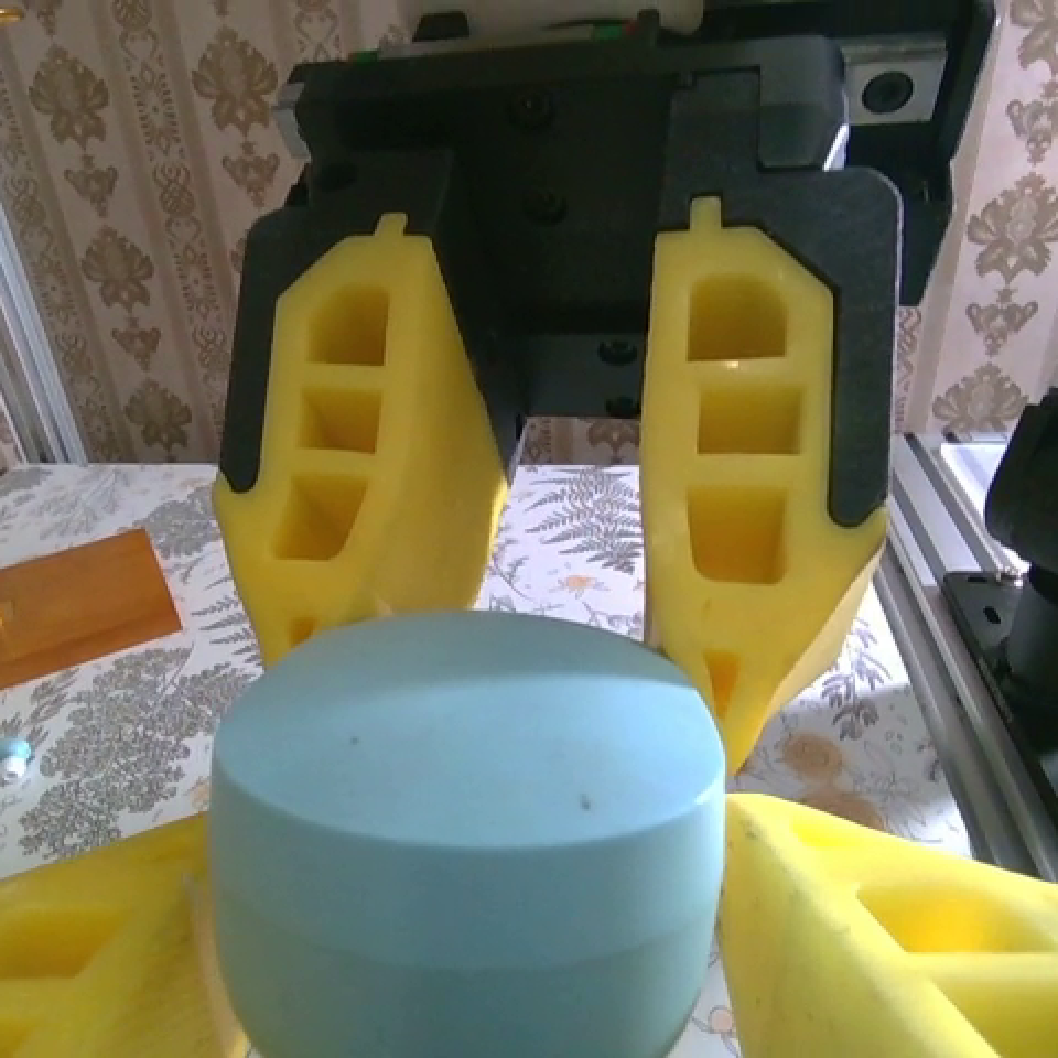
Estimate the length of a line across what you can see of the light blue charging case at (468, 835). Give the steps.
Actual size ≈ 4.0 cm
Endpoints: (212, 835), (721, 835)
Size in the image = 721 − 212 = 509 px
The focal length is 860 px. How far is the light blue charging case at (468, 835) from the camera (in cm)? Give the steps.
Depth = focal length × actual size / size in the image = 860 × 4.0 / 509 = 6.8 cm
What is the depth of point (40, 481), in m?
0.755
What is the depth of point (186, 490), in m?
0.711
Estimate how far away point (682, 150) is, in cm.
9.9
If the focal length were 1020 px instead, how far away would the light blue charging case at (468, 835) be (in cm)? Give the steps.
Depth = focal length × actual size / size in the image = 1020 × 4.0 / 509 = 8.0 cm
